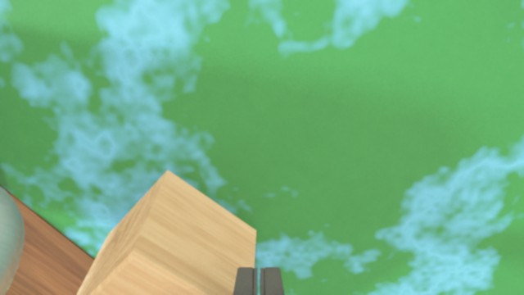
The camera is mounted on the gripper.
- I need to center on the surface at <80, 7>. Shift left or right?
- left
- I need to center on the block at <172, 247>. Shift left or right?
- left
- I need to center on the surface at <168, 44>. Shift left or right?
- left
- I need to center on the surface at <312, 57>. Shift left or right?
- right
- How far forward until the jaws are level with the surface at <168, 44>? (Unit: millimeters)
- approximately 38 mm
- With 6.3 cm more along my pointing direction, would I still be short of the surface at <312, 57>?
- no
